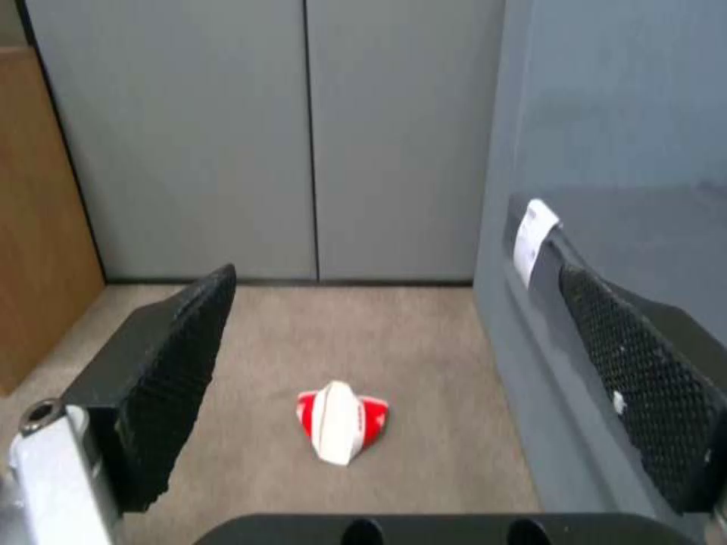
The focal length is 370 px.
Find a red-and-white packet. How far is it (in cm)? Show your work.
Location: (340, 420)
Opposite edges: (307, 437), (381, 400)
Apparent size = sqrt((381 - 307)^2 + (437 - 400)^2) = 83 px
True size: about 14.5 cm
Distance from the camera = focal length * true size / apparent size = 370 * 14.5 / 83 = 64.6 cm
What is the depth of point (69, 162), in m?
0.87
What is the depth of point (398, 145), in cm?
86.5
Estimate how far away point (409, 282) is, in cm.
102.0
